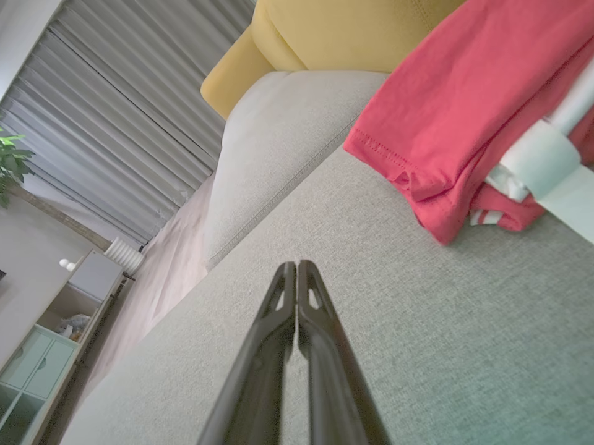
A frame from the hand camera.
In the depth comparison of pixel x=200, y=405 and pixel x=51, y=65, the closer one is pixel x=200, y=405.
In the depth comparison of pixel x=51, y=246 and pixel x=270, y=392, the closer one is pixel x=270, y=392.
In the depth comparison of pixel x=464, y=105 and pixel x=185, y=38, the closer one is pixel x=464, y=105.
